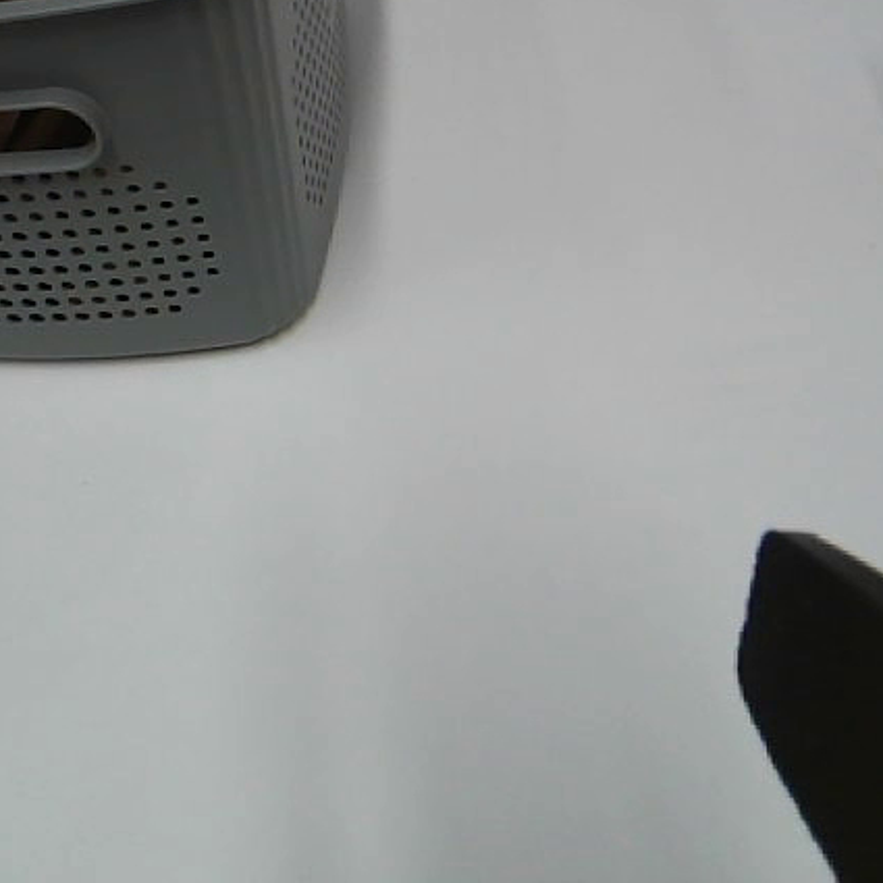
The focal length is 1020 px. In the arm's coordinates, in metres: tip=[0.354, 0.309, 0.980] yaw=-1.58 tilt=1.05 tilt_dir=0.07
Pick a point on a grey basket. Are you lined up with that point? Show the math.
Grey basket: at (175, 233)
Where the gripper would land, going straight down: below the image
Error right in the image ~ -0.079 m
Error up in the image ~ 0.223 m
Image right, in the arm's axes = (cos(yaw), sin(yaw)) = (cos(-1.58), sin(-1.58)) = (-0.009, -1.000)
Image up, in the arm's axes = (-sin(yaw), cos(yaw)) = (1.000, -0.009)
Move = error right * image right + error up * image up = -0.079 * (-0.009, -1.000) + 0.223 * (1.000, -0.009) = (0.224, 0.077) m
Goal = tip + move = (0.354, 0.309) + (0.224, 0.077) = (0.578, 0.386) m
Distance to move = sqrt(0.224**2 + 0.077**2) = 0.237 m
Lined up (within 0.02 m)? 0.237 >= 0.02, so no
